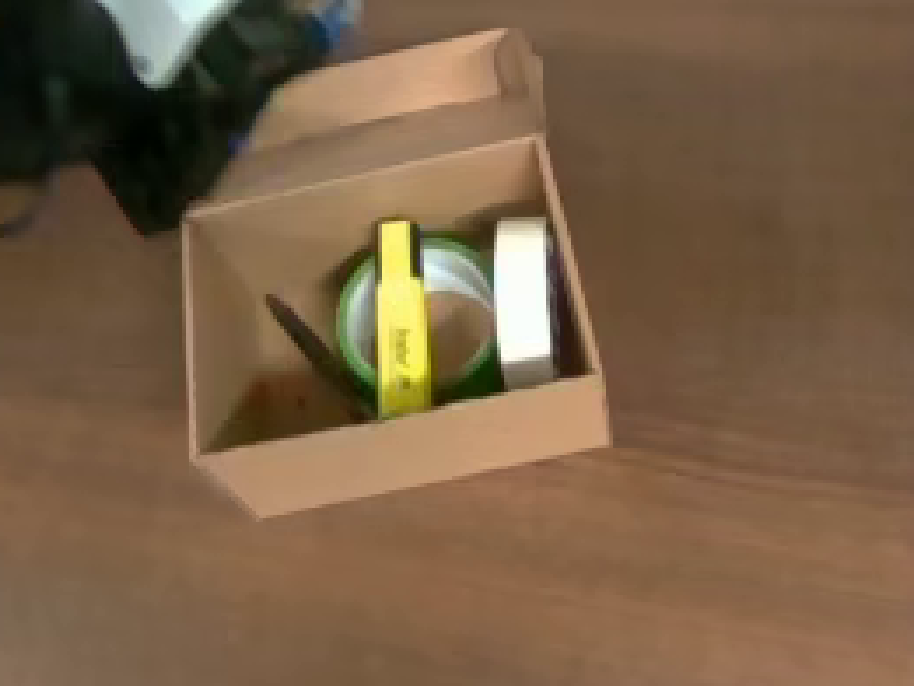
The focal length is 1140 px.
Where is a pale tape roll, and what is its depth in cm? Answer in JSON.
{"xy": [527, 232], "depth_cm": 56.9}
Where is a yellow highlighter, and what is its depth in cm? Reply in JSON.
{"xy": [400, 299], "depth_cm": 57.9}
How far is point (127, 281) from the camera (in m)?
0.698
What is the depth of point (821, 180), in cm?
65.3
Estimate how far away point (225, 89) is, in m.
0.375
